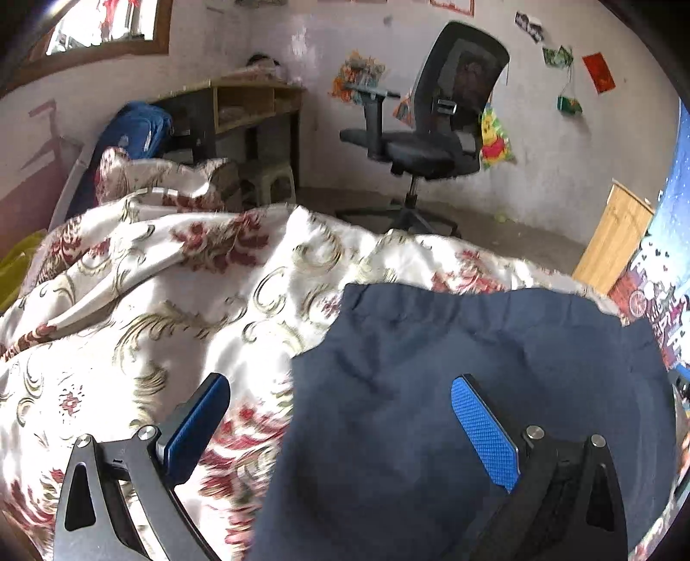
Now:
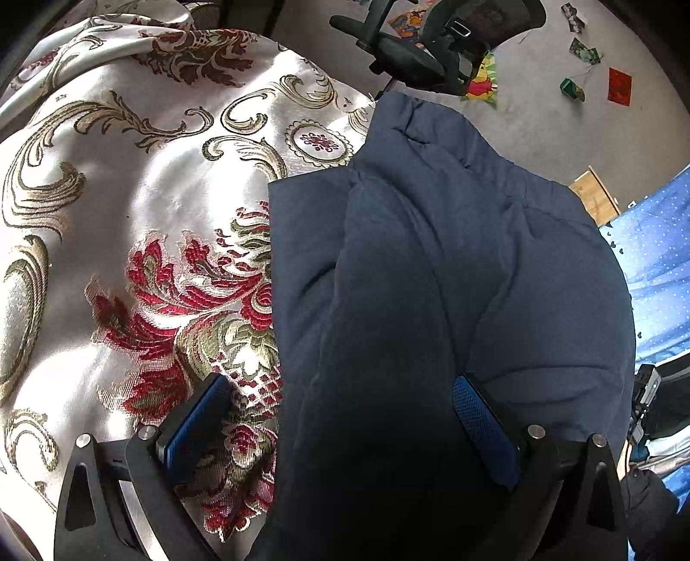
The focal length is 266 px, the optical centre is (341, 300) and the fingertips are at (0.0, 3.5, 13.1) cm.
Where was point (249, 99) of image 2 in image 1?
[271, 278]
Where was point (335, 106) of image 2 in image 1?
[343, 261]
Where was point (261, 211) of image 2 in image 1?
[287, 379]
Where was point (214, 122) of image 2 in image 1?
[248, 307]
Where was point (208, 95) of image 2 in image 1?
[240, 280]
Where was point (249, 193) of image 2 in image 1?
[279, 367]
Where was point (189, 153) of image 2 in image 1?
[234, 340]
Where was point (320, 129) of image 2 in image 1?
[332, 291]
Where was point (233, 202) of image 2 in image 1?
[270, 375]
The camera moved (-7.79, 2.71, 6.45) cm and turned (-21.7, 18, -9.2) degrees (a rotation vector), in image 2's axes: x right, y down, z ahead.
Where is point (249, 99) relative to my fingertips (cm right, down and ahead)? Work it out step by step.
In image 1: (271, 278)
Lens distortion: too large to triangulate
Depth by eye ≈ 18.0 cm
Right of the camera ≈ -8.4 cm
Down from the camera ≈ -18.4 cm
From the fingertips = (right, down, depth) - fingertips = (-8.4, -18.4, 18.0) - (0.0, 3.5, 13.1) = (-8.4, -21.9, 4.9) cm
Would the fingertips close on that exact spot? no
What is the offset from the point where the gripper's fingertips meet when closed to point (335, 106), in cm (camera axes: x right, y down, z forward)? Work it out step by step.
In image 1: (343, 261)
Lens distortion: large, but it has little effect on this depth
Corrected for the turn = (343, 261) rotated by (21.7, -18, 9.2) degrees = (267, 134)
Disparity in x = 267 - 335 = -68 px
Pixels from centre = 267 - 341 = -74 px
Depth = (focal length * move right - pixels from centre * move ahead) / disparity = (266 * (-7.79) - (-74) * 6.45) / (-68) = (-2072.14 - (-477.3)) / (-68) = -1594.84 / (-68) = 23.5 cm
Right of the camera ≈ -0.6 cm
Down from the camera ≈ -21.4 cm
From the fingertips = (right, down, depth) - fingertips = (-0.6, -21.4, 23.5) - (0.0, 3.5, 13.1) = (-0.6, -24.9, 10.4) cm
Would the fingertips close on that exact spot? no
